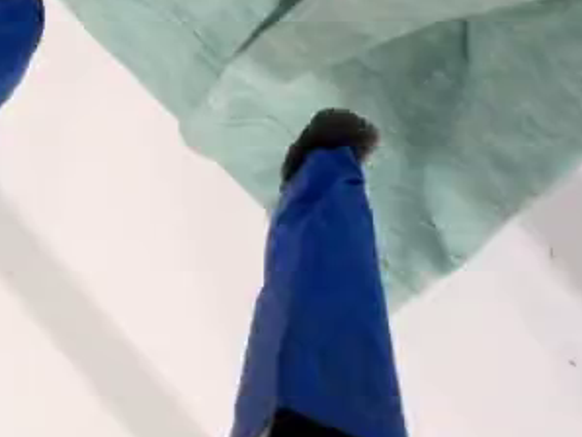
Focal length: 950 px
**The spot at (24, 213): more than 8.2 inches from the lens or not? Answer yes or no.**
Yes

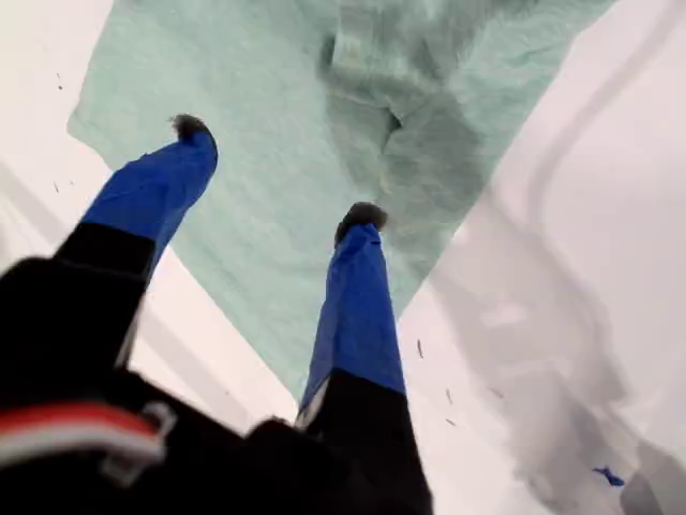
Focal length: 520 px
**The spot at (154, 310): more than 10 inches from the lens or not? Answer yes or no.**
Yes

